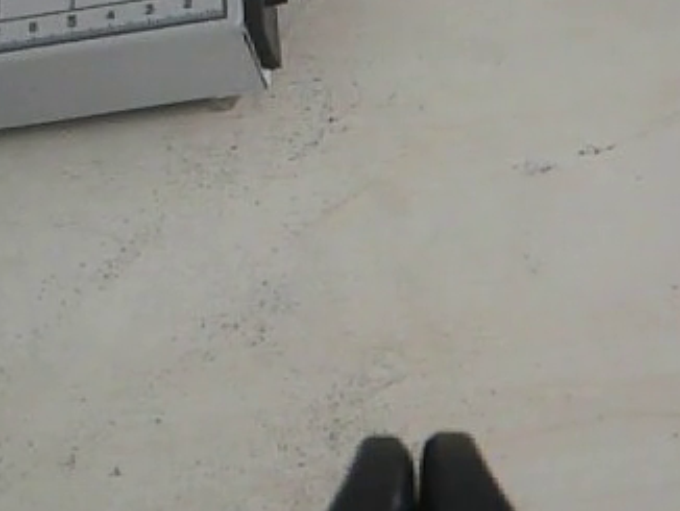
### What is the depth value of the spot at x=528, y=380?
25.3cm.

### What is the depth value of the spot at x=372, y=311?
26.7cm.

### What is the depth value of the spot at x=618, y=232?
26.3cm.

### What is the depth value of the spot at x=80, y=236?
29.2cm.

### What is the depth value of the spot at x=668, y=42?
28.3cm.

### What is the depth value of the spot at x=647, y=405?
24.5cm.

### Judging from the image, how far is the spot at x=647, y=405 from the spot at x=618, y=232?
4.6cm.

